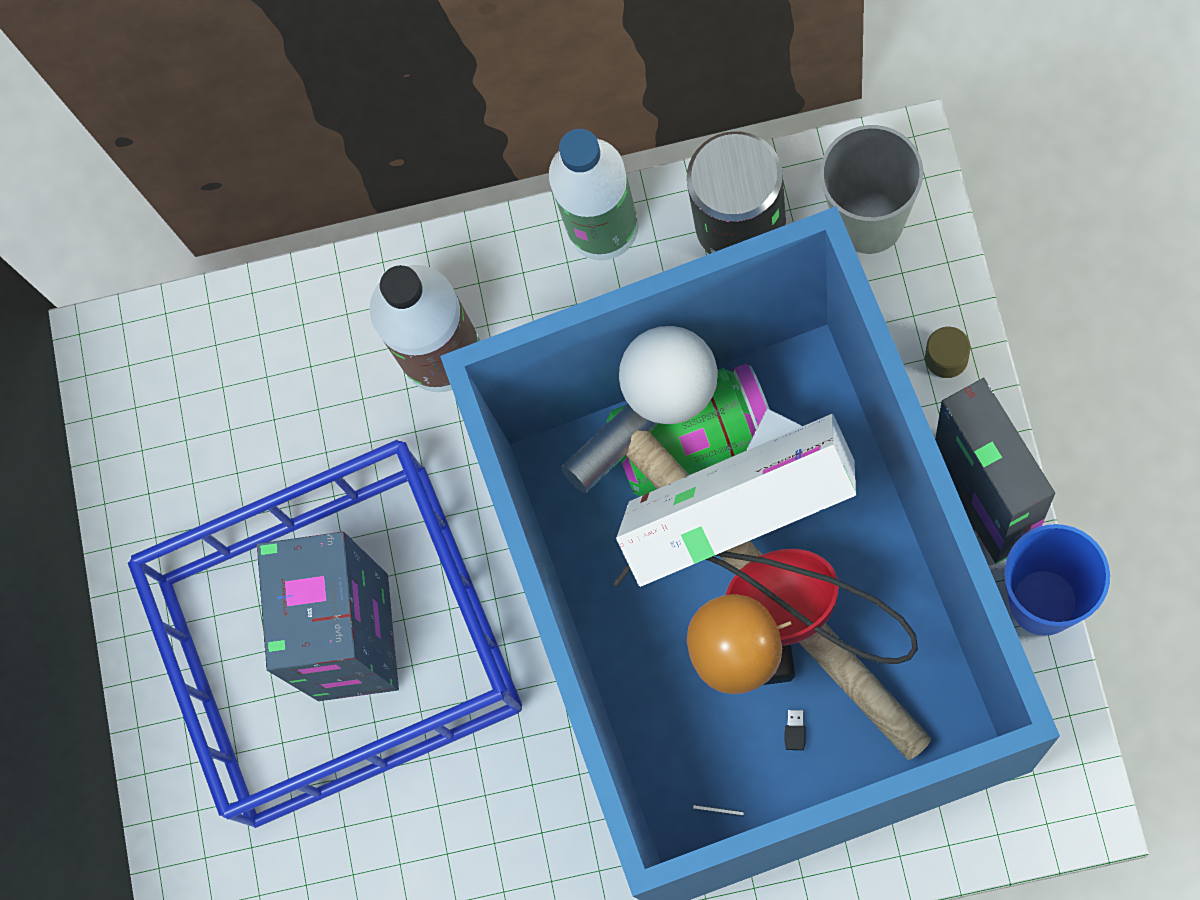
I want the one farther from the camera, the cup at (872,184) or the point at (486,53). point at (486,53)
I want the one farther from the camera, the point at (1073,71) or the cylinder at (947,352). point at (1073,71)
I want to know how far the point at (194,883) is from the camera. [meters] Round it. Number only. 1.7
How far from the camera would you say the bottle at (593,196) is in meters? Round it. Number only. 1.6
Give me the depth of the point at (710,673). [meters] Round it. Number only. 1.5
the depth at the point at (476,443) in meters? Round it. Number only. 1.5
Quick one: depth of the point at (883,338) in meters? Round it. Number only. 1.5
